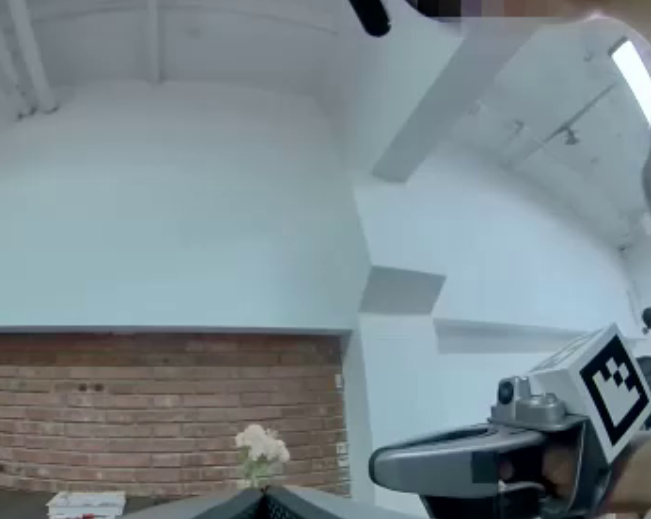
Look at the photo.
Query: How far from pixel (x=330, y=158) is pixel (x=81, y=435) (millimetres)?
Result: Approximately 1863 millimetres.
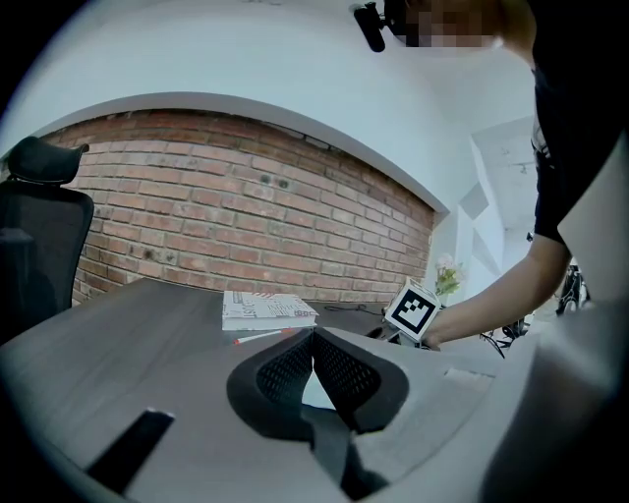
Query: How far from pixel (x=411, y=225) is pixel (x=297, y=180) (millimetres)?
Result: Approximately 739 millimetres.
